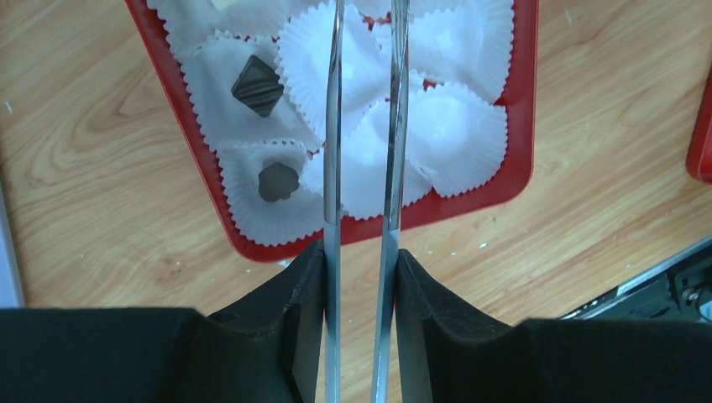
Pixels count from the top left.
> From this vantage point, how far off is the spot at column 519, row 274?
33.3 cm.
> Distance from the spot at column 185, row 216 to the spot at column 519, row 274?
28.6 cm.
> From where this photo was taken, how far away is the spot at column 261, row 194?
23.6 cm.
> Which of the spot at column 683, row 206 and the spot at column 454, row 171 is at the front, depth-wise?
The spot at column 454, row 171.
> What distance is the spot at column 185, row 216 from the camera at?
25.4 cm.
